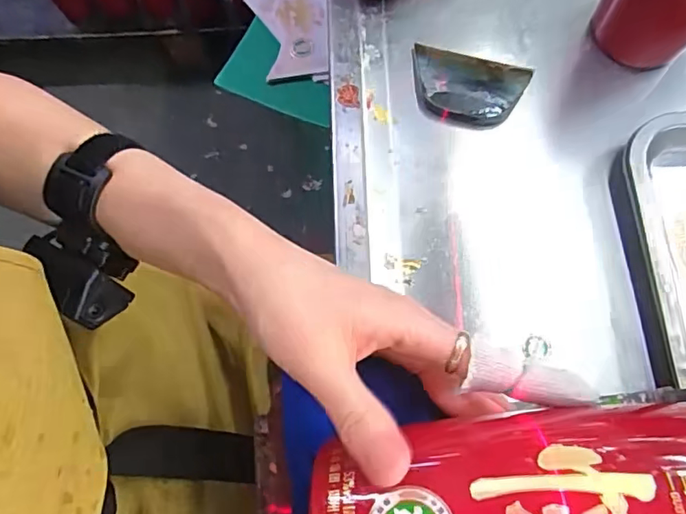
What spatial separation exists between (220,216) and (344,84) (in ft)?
0.609

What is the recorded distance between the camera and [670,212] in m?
0.357

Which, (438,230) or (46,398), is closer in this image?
(46,398)

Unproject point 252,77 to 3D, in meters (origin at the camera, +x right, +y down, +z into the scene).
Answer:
(-0.123, -0.243, 0.712)

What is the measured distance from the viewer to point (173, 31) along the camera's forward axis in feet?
3.712

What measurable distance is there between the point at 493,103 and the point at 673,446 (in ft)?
0.855

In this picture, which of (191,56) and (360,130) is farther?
(191,56)

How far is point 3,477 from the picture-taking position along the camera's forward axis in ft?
0.524

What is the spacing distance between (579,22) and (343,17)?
0.194 metres

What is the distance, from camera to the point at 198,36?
1.132m

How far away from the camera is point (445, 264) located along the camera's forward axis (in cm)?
35.3

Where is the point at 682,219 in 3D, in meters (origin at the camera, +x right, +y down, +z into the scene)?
(0.230, -0.025, 0.355)

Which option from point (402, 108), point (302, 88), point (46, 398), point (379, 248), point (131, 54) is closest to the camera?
point (46, 398)

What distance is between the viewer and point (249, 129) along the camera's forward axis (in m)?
1.253

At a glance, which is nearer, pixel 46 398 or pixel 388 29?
pixel 46 398

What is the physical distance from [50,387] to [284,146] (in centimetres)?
112.8

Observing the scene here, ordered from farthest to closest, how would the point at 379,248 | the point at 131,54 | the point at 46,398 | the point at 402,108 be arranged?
the point at 131,54
the point at 402,108
the point at 379,248
the point at 46,398

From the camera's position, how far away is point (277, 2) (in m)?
0.751

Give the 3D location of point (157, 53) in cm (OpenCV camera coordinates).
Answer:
(-40.8, -44.7, 115.3)

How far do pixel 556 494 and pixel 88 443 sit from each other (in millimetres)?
182

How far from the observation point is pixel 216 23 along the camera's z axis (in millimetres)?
1142

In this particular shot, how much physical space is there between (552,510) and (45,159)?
299 millimetres

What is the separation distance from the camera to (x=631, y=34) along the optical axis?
396mm
